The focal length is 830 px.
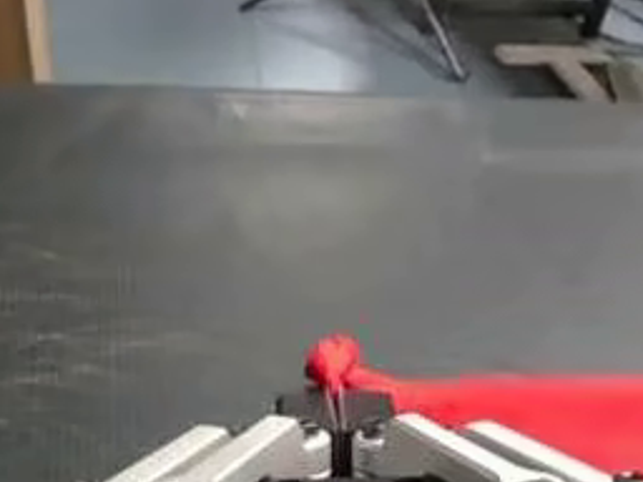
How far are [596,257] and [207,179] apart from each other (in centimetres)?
15.4

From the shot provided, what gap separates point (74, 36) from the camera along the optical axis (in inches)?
80.12

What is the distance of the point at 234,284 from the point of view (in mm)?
284

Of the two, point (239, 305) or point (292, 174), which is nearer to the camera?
point (239, 305)

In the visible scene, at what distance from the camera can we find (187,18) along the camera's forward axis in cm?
216.9

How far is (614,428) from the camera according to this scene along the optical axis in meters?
0.27

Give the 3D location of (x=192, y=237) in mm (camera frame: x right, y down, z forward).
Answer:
(-47, -2, 298)

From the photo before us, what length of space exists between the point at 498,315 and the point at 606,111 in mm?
169

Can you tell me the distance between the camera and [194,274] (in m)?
0.28

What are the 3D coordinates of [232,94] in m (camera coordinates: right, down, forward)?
(-0.041, -0.067, 0.374)

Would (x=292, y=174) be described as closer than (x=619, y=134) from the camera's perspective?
Yes

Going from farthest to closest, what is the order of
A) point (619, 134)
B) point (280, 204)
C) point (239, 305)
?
point (619, 134) > point (280, 204) > point (239, 305)

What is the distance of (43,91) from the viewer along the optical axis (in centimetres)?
35.5

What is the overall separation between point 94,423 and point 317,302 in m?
0.09

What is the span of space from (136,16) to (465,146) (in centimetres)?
194.5

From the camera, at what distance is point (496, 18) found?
237.3cm

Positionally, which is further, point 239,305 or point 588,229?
point 588,229

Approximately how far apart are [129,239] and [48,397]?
7.1cm

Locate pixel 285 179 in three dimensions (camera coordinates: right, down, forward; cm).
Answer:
(-1.5, -2.5, 33.2)

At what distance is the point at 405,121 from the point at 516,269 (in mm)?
100

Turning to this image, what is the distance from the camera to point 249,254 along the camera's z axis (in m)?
0.30

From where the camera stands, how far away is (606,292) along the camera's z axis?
1.010 ft

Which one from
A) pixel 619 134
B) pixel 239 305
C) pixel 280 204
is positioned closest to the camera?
pixel 239 305
